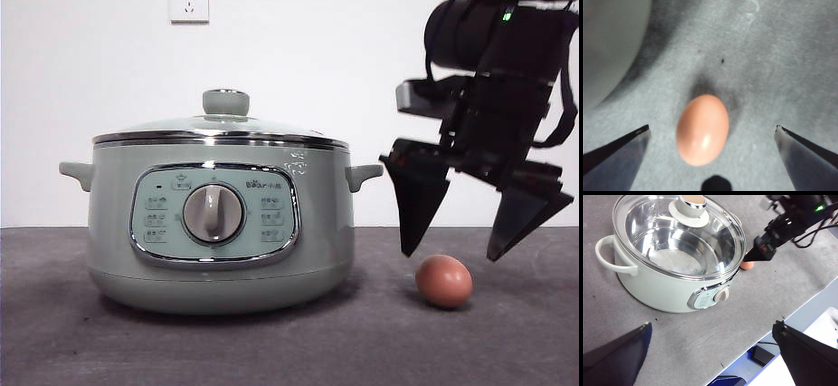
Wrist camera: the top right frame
Estimate the egg at <703, 129>'s real width, not how big it looks in the image.

42 millimeters

real length of the egg at <703, 129>?

60 millimeters

